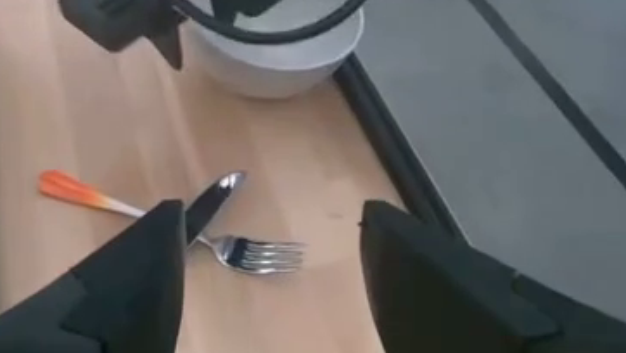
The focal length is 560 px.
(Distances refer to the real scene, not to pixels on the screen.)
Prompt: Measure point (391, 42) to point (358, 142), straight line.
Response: 1.5 m

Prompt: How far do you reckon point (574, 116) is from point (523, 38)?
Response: 0.3 m

